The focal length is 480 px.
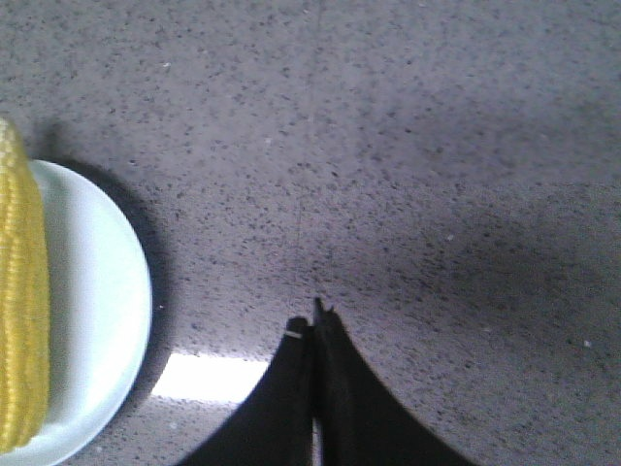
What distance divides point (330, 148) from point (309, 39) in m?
0.070

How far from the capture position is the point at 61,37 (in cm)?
31.5

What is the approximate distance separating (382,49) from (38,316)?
0.823 ft

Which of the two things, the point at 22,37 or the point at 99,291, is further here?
the point at 22,37

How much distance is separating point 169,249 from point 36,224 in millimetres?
73

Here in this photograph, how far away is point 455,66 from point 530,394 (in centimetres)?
18.9

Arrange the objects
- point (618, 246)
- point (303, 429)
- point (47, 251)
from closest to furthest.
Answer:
1. point (303, 429)
2. point (618, 246)
3. point (47, 251)

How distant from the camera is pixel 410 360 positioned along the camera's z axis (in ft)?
0.877

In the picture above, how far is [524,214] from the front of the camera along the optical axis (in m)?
0.271

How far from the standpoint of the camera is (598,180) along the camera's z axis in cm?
26.9

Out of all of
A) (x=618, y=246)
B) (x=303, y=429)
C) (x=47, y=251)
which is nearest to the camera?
(x=303, y=429)

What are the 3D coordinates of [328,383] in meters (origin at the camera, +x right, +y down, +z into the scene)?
(0.004, 0.029, 0.085)

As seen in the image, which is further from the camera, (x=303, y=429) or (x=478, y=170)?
(x=478, y=170)

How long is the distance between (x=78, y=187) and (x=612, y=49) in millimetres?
319

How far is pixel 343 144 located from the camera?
28.7cm

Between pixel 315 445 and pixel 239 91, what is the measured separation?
20.8 cm

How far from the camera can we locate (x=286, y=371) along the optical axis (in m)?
0.087

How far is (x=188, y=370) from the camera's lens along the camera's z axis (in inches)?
11.03

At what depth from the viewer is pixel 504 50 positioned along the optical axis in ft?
0.930

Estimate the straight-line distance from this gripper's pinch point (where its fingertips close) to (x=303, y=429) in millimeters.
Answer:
45

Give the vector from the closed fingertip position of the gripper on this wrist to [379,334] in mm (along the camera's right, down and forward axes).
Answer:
(38, 32, 155)

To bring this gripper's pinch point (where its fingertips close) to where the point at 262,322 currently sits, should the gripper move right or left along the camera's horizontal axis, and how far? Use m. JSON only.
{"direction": "left", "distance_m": 0.029}

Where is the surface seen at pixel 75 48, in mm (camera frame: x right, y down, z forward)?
(-151, -113, 313)

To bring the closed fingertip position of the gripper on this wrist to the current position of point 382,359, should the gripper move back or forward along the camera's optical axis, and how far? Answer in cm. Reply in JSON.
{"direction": "forward", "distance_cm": 15.3}

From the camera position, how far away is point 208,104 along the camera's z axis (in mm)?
299

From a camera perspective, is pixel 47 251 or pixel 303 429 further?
pixel 47 251

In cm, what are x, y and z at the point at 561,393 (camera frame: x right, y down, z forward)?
(13.6, 9.2, 25.8)
